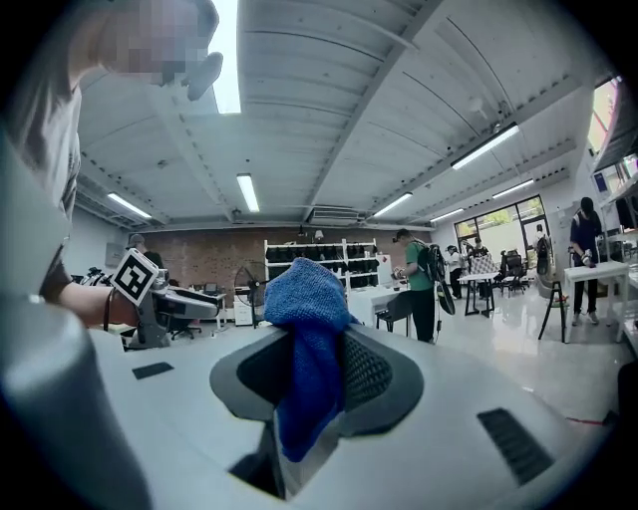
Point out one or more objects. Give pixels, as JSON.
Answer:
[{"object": "cloth", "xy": [309, 349]}]

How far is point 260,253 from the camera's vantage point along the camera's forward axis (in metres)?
3.940

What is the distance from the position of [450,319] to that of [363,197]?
327.1 centimetres

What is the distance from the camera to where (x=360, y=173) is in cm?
259.0

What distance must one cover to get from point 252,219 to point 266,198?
1028mm

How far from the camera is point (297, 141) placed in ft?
5.812

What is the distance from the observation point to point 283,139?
1705 millimetres

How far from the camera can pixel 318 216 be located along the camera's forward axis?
12.245 feet

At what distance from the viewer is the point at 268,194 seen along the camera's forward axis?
3081 mm

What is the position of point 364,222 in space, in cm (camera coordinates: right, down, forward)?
(138.0, -87.7, 451.6)

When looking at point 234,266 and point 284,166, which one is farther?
point 234,266

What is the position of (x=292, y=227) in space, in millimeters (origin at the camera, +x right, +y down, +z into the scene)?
(-781, -678, 4301)

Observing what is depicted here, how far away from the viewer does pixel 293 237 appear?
13.950ft

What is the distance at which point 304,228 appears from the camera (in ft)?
14.022

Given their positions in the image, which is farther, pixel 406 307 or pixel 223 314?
pixel 223 314

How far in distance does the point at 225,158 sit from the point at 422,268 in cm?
303.8

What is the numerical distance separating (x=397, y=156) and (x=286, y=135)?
1.760 meters

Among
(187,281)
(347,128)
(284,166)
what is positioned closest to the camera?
(347,128)
